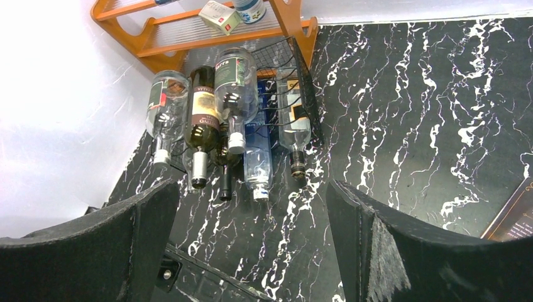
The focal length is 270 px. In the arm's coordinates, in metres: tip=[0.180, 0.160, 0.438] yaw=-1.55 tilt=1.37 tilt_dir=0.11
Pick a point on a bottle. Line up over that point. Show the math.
Bottle: at (202, 129)
Where the gripper would land: (356, 260)
Error right in the picture ≈ -0.246 m
Error up in the picture ≈ 0.249 m
Picture right, in the arm's axes = (cos(yaw), sin(yaw)) = (cos(-1.55), sin(-1.55)) = (0.021, -1.000)
Picture up, in the arm's axes = (-sin(yaw), cos(yaw)) = (1.000, 0.021)
Move = error right × picture right + error up × picture up = -0.246 × (0.021, -1.000) + 0.249 × (1.000, 0.021) = (0.244, 0.251) m
Goal = tip + move = (0.180, 0.160) + (0.244, 0.251) = (0.424, 0.411) m
Distance to move = √(0.244² + 0.251²) = 0.350 m
Lined up already (within 0.02 m)? 0.350 ≥ 0.02, so no
